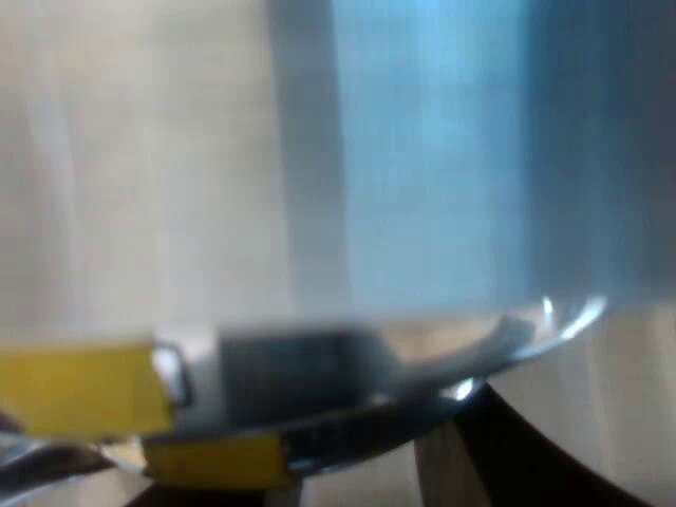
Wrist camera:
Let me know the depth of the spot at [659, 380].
0.401 metres
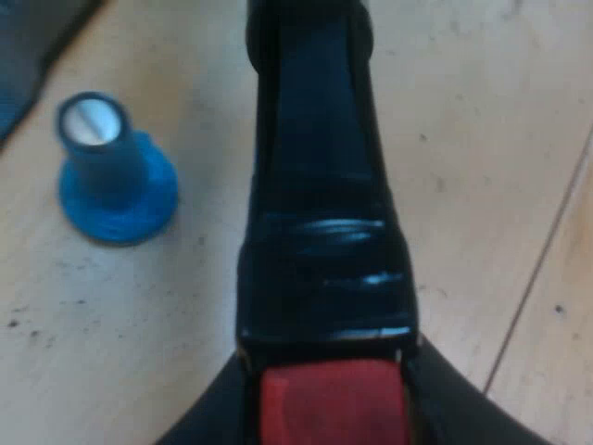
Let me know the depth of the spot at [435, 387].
0.080 metres
